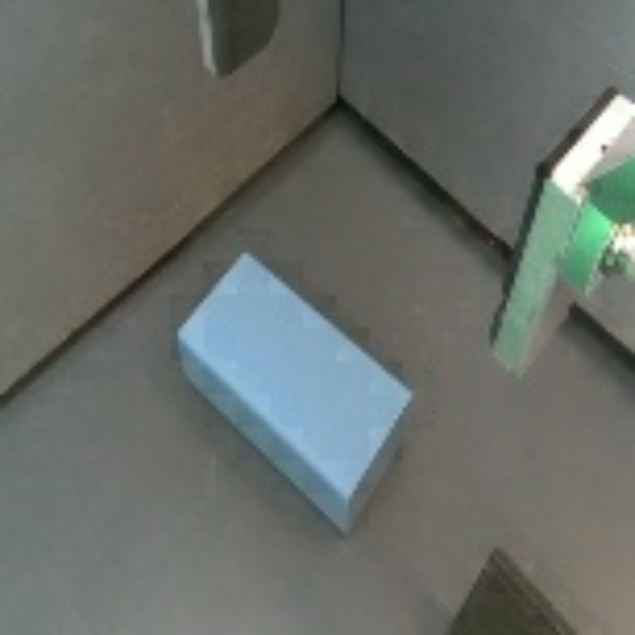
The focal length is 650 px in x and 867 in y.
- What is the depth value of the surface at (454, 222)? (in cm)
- 37.0cm.
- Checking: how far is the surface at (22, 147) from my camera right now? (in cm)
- 31.3cm.
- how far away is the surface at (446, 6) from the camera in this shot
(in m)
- 0.367m.
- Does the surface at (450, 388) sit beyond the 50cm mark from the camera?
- No.
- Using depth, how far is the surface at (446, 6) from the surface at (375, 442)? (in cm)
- 20.1cm.
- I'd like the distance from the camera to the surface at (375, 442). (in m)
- 0.277m.
